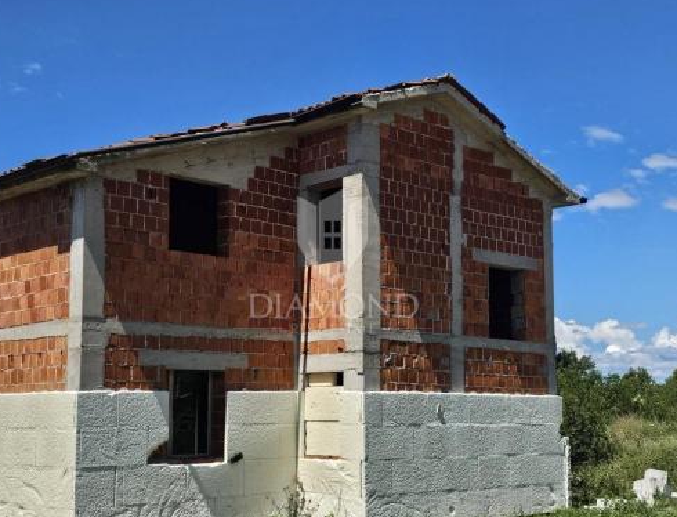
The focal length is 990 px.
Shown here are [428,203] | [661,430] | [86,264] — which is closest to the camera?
[86,264]

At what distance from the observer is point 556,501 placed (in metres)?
14.8

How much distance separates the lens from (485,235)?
14.7 m

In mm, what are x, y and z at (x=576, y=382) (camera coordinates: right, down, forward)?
(6124, 3177, 25588)

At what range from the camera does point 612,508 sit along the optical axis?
48.6 feet

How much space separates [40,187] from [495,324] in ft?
23.1

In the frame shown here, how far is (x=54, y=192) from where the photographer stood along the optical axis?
40.1 feet

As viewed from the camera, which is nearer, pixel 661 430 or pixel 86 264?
pixel 86 264

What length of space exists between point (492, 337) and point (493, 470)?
2006 millimetres

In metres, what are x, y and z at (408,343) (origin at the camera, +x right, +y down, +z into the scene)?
(0.93, 1.13, 13.21)

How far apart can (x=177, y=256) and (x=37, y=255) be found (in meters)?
1.74

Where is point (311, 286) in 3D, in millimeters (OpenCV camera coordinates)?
(-365, 383, 13474)

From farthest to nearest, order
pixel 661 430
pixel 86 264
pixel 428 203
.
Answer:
pixel 661 430 → pixel 428 203 → pixel 86 264

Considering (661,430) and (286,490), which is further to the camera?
(661,430)

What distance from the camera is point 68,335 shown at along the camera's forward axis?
1162 cm

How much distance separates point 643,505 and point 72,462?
8282mm

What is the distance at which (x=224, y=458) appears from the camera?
12.6 m

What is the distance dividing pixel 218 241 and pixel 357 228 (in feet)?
6.02

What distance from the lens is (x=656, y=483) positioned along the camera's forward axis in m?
16.4

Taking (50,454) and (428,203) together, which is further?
(428,203)

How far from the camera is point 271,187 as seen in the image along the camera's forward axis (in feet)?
44.4

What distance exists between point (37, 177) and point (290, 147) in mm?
3583

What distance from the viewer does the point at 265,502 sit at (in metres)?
12.8
